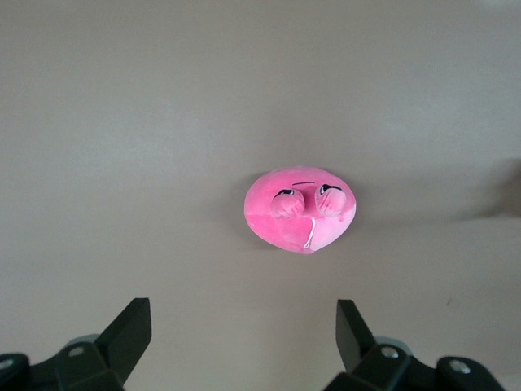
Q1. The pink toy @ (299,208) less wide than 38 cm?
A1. yes

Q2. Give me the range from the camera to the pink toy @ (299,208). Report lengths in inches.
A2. approx. 17.5 in

